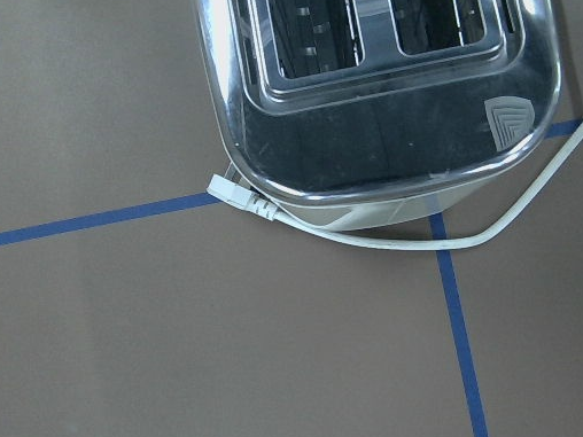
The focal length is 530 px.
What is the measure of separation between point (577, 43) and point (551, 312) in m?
0.20

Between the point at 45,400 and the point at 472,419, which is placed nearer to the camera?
the point at 472,419

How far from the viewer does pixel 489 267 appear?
385mm

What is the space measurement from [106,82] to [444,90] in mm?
306

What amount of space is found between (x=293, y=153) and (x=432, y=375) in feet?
0.77

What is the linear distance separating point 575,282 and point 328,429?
8.22 inches

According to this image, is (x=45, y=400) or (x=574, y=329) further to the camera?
(x=45, y=400)

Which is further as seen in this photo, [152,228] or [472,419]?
[152,228]

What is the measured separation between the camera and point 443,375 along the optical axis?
0.38m

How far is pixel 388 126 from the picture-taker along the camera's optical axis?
0.723 ft

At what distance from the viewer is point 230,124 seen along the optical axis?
231mm

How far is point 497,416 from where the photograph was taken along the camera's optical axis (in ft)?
1.23

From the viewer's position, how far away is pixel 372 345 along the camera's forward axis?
38.9 cm

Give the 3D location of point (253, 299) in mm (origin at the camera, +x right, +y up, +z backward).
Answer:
(-29, -62, -403)

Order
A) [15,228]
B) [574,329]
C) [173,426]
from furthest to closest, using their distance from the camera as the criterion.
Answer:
[15,228], [173,426], [574,329]

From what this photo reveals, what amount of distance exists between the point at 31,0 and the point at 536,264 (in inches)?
17.78

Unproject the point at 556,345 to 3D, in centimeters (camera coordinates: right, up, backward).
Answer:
(19.0, -9.2, -37.4)

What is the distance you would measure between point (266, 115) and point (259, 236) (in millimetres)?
189

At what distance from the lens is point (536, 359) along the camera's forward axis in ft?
1.23

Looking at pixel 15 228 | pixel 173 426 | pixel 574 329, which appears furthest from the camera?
pixel 15 228

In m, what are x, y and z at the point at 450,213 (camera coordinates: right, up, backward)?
(0.118, 0.003, -0.392)

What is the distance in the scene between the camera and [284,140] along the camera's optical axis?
226 millimetres

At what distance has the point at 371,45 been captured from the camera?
0.23 m
